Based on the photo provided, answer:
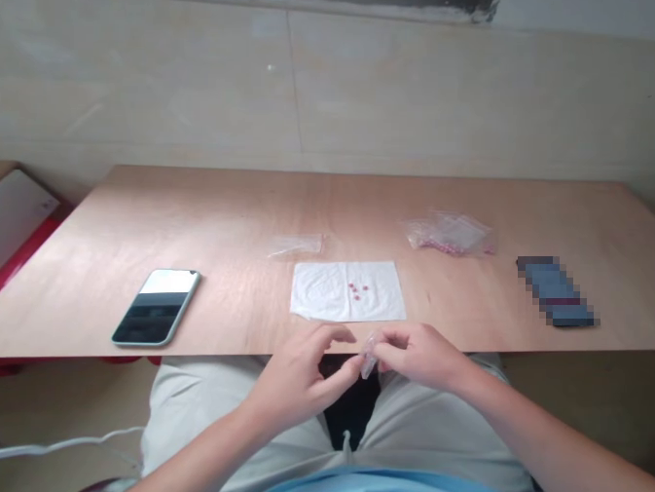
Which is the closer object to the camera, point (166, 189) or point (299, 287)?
point (299, 287)

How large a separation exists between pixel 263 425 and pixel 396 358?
0.142 metres

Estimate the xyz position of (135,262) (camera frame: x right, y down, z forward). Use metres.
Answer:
(-0.310, 0.036, 0.569)

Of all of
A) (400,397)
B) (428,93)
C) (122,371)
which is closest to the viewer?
(400,397)

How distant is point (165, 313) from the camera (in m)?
0.488

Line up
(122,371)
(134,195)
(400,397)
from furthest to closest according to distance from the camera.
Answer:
(122,371) > (134,195) > (400,397)

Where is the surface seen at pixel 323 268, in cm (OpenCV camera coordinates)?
(-0.4, 5.0, 54.7)

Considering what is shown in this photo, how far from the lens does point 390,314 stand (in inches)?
18.99

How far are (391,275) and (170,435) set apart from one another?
38.9 cm

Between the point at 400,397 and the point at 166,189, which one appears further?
the point at 166,189

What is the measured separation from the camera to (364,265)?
21.55 inches

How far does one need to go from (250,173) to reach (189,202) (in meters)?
0.159

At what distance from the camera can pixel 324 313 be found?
48.5 centimetres

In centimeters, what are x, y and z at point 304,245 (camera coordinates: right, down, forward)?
(-3.9, -0.2, 58.1)

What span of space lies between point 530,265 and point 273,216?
494 mm

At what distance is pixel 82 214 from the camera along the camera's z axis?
0.654 metres

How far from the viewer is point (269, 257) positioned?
56.7cm

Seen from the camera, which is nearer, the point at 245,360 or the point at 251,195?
the point at 245,360

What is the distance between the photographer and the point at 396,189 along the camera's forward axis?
2.351 ft

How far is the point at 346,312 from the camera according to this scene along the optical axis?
487 millimetres

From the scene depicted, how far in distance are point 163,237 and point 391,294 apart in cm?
42.7

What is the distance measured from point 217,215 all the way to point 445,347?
20.41 inches

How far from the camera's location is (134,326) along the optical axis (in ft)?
1.554
